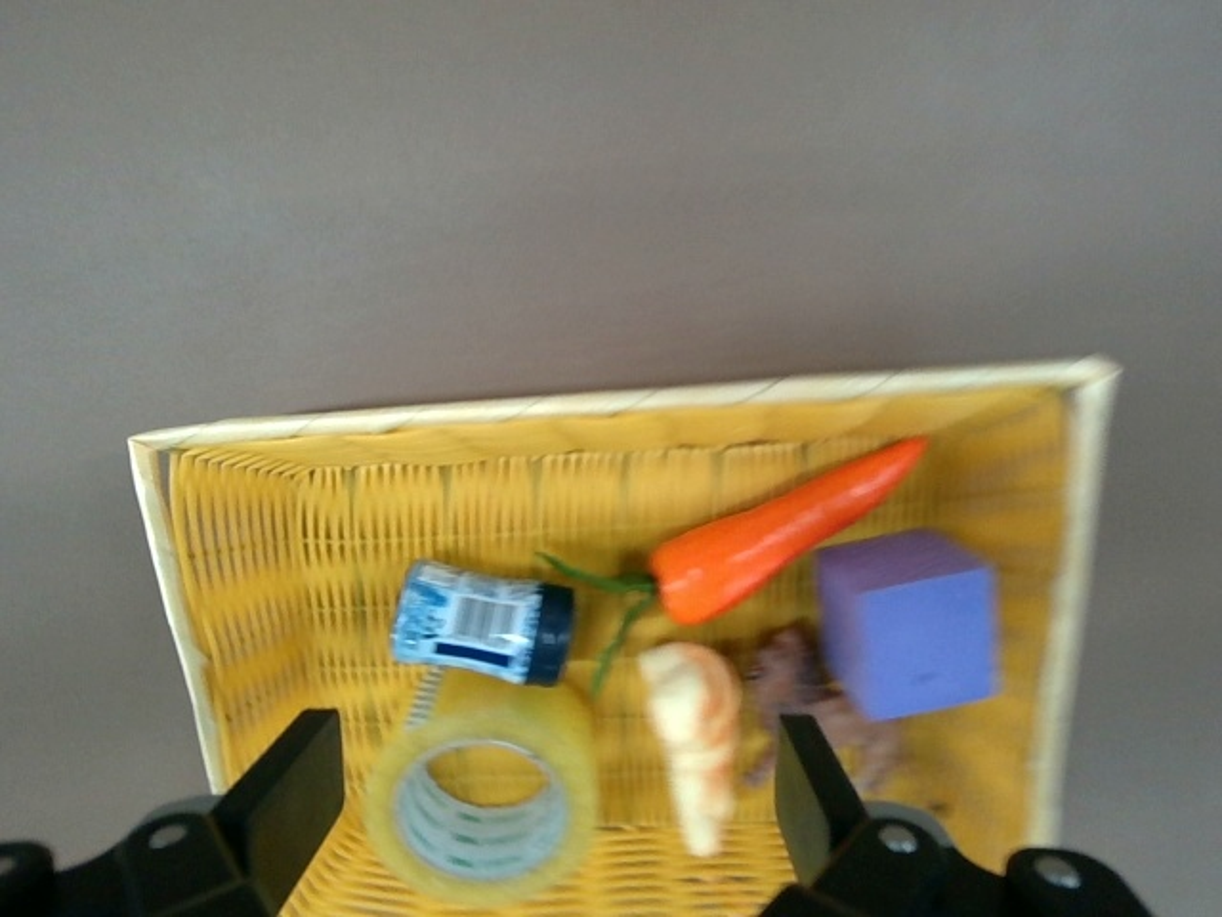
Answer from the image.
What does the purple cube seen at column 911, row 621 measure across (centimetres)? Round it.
8 cm.
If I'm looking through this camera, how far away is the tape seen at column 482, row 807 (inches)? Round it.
16 in.
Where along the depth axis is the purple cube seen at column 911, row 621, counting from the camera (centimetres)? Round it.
32 cm.
